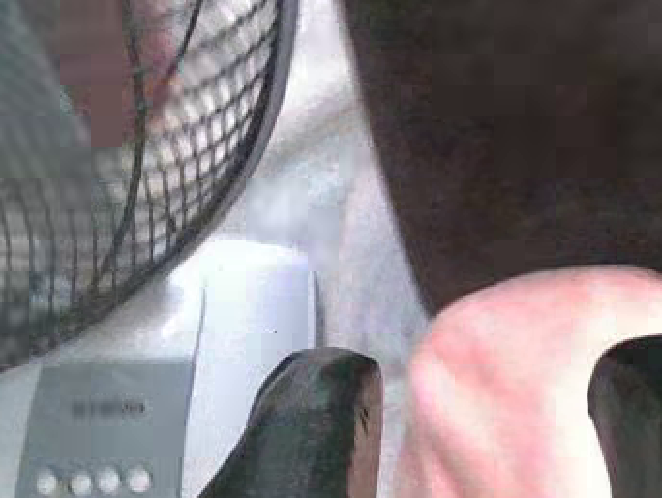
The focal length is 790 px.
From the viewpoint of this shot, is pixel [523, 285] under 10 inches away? Yes.
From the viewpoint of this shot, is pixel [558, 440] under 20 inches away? Yes.
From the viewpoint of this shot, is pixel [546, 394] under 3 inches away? No.
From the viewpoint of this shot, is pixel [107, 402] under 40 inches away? Yes.
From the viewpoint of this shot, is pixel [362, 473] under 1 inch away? No.
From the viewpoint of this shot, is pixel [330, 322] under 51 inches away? Yes.
